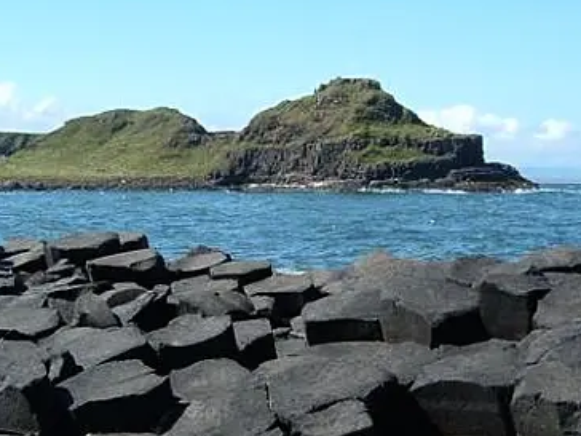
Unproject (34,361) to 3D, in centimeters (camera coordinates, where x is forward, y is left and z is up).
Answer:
(872, 205, -115)

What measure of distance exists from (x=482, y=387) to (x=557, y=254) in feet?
18.4

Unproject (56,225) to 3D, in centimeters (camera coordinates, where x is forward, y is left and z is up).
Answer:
(4897, 1050, -36)

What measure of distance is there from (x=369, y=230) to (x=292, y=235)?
529 centimetres

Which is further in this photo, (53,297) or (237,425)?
(53,297)

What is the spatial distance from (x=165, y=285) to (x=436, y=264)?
3749mm

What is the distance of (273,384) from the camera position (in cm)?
808

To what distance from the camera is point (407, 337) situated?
989 centimetres

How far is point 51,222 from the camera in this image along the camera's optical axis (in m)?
52.2

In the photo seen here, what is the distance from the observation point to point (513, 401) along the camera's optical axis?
7.04 meters

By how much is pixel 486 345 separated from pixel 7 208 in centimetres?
6883

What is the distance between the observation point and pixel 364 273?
1377cm

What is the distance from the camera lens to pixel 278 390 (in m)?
7.88

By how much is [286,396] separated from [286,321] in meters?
5.28

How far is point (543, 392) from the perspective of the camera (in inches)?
267

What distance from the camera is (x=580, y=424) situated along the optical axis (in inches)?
255

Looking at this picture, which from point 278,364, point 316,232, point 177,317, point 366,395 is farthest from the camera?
point 316,232

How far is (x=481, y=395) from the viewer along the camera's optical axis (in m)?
7.56

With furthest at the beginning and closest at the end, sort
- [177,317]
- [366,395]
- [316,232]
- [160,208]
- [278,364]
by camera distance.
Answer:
[160,208] > [316,232] > [177,317] > [278,364] > [366,395]

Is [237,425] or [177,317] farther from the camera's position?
[177,317]

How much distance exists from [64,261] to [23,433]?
855 centimetres

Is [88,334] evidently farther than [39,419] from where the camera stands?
Yes

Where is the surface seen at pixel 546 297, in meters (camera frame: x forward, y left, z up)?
(9.75, -2.30, -0.72)
